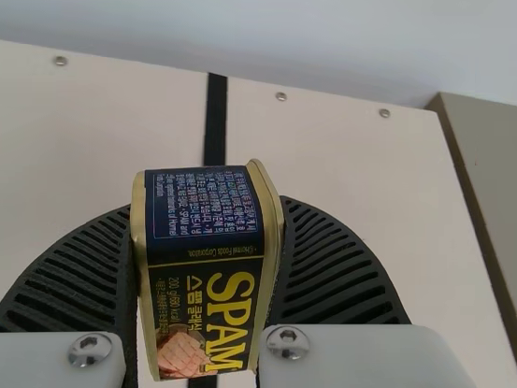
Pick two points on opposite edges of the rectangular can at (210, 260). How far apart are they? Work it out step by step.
True size ≈ 7.7 cm
Edge pixels: (201, 168), (221, 372)
Size in the image = √((221 − 201)² + (372 − 168)²) = 205 px
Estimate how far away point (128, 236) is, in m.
0.105
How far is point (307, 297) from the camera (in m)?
0.082
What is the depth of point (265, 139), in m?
0.409
